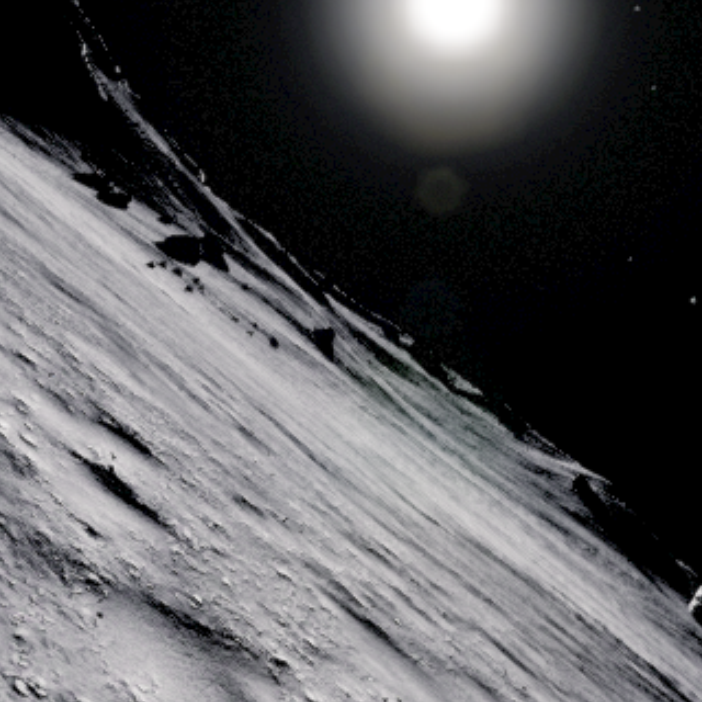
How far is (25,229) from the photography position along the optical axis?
11.0 metres

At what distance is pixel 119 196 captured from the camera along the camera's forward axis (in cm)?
3925

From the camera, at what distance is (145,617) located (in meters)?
3.24

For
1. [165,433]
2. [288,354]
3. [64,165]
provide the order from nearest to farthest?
[165,433] → [288,354] → [64,165]

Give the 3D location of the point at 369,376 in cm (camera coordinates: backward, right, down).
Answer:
(-5690, 177, 166)

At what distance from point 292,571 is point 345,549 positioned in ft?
6.90

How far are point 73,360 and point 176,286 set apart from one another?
54.8ft

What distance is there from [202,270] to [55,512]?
34.6 m

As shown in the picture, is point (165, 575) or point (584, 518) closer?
point (165, 575)

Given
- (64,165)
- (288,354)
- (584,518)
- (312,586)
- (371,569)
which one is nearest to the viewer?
(312,586)

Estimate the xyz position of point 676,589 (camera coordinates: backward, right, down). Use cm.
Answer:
(-7706, 3558, 2530)

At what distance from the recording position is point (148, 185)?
5547cm

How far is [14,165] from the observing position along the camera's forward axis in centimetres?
2171

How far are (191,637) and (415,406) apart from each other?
70.1m

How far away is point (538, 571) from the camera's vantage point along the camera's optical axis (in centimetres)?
2189

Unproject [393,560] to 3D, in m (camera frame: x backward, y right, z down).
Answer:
(-8.92, 0.58, 2.44)

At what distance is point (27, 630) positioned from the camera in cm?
257

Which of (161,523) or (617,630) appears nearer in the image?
(161,523)

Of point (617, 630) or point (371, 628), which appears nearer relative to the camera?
point (371, 628)

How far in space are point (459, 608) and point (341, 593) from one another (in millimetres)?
3863

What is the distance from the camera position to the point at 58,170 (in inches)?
1441

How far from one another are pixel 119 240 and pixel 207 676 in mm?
21739

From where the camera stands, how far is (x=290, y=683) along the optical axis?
3731 millimetres
